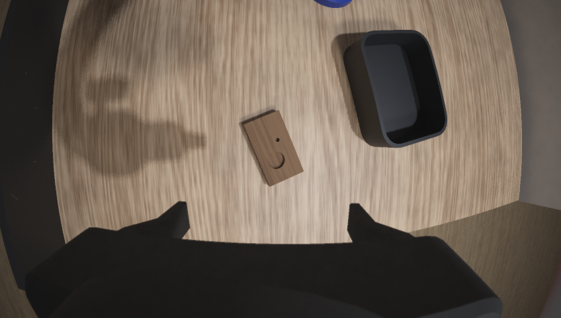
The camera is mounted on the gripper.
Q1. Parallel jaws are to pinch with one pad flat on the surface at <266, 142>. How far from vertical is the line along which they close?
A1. about 0°

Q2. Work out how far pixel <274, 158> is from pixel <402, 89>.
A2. about 23.3 centimetres

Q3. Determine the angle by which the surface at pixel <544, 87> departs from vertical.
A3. about 0°

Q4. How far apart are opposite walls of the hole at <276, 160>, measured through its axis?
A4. about 2.2 centimetres

